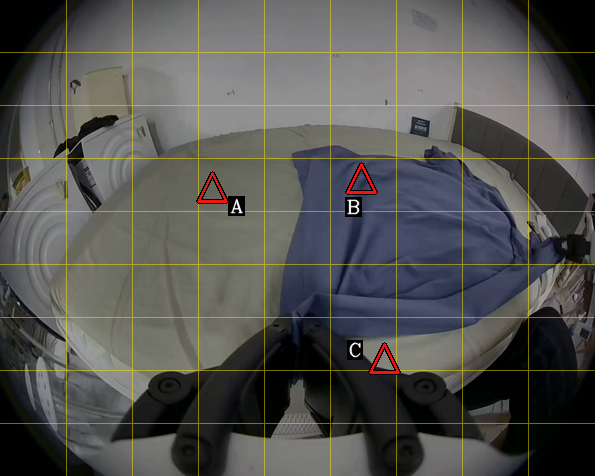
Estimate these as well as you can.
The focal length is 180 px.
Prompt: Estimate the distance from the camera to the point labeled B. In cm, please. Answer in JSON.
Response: {"value_cm": 32.0}

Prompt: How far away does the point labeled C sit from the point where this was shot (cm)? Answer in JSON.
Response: {"value_cm": 12.1}

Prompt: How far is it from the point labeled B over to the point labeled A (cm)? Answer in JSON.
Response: {"value_cm": 31.4}

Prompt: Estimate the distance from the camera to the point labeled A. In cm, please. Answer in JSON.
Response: {"value_cm": 34.9}

